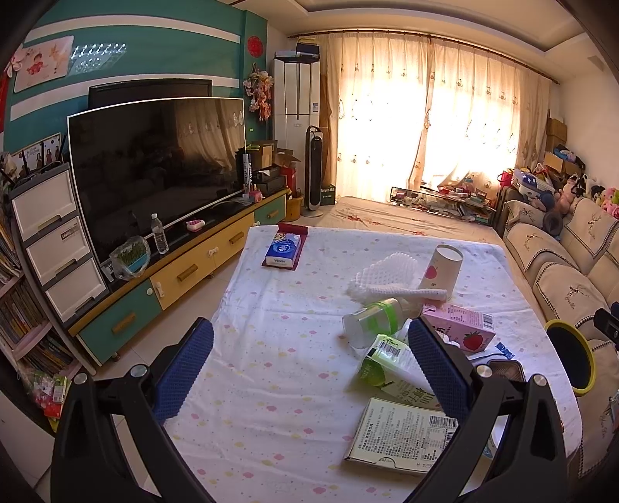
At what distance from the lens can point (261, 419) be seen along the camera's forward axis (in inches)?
8.64

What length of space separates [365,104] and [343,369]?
9.419 ft

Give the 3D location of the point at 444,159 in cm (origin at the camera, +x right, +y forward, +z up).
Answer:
(158.6, 232.2, 107.8)

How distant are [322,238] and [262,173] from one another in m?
1.63

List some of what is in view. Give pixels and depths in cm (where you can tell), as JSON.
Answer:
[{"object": "pink strawberry milk carton", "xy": [462, 325], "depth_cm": 28.3}, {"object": "upside-down paper cup", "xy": [441, 271], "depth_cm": 37.4}, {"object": "green drink carton", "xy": [391, 366], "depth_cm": 23.4}, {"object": "tissue pack", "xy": [284, 247], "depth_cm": 49.7}, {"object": "clear plastic bottle", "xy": [369, 319]}, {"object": "white foam net", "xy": [381, 276]}]

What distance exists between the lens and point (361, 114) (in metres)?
2.44

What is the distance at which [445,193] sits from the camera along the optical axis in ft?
7.63

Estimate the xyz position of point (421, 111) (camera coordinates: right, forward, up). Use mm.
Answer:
(1279, 2155, 1604)

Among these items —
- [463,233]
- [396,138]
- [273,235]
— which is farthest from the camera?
[396,138]

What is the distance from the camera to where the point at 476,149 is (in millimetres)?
2078

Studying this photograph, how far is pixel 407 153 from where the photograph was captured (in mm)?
2469

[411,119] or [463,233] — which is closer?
[463,233]

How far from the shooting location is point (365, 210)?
2281 mm

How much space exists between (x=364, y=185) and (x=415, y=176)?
65.2cm

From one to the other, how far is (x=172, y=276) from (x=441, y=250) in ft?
4.21

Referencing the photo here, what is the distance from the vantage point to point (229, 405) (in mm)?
230

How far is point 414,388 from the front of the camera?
0.707ft

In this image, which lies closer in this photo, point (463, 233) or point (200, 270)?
point (200, 270)
